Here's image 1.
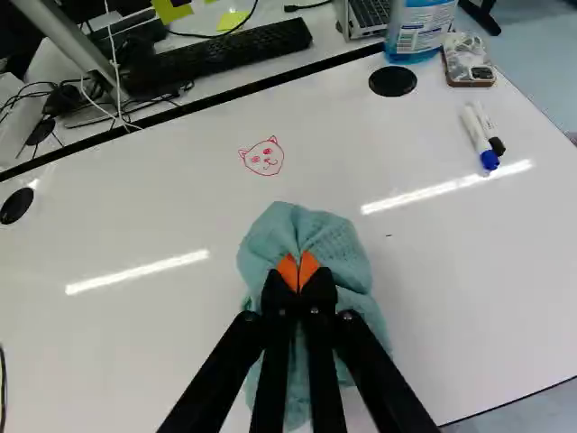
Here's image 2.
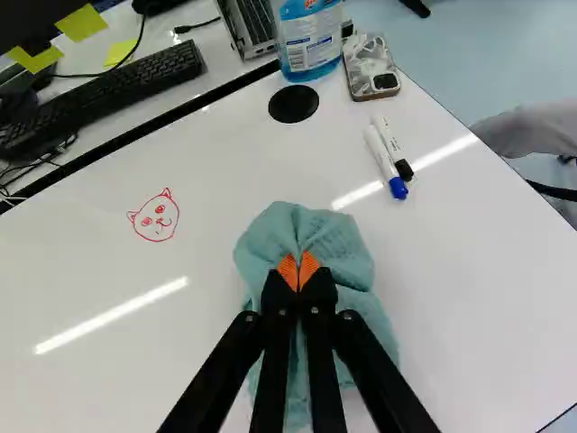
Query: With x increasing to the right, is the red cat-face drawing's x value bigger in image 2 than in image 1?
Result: No.
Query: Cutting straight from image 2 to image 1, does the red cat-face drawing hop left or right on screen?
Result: Right.
